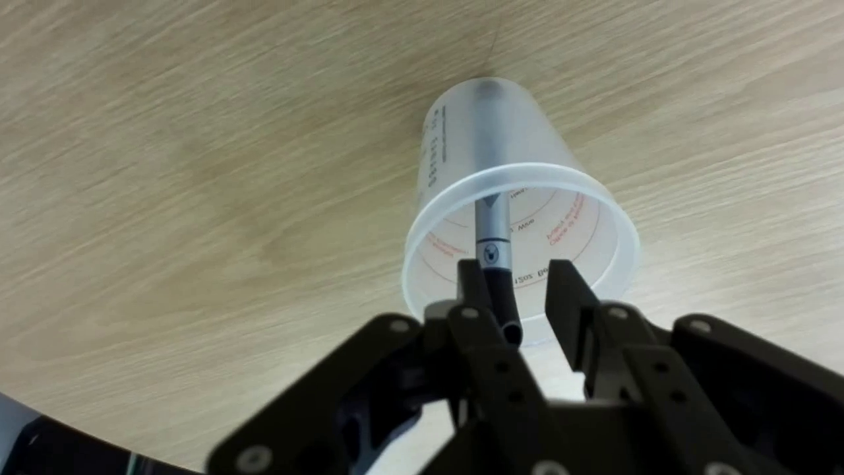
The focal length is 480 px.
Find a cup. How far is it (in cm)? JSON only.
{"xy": [455, 142], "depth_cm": 19.6}
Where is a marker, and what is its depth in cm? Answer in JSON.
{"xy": [492, 231], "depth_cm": 19.9}
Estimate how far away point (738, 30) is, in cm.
23.6
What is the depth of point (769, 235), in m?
0.330
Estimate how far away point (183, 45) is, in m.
0.227
